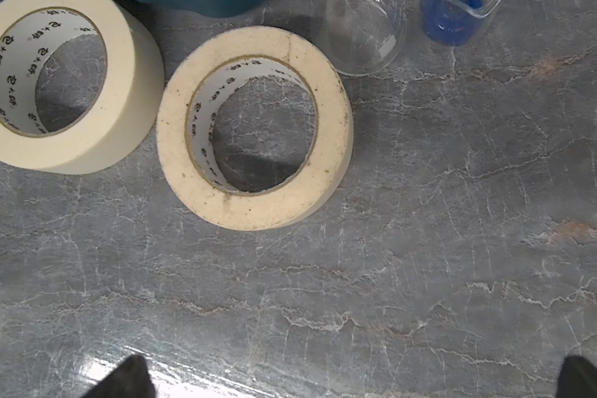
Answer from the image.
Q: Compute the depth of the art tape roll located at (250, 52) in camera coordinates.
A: 10.1 inches
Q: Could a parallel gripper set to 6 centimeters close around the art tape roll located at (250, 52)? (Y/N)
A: N
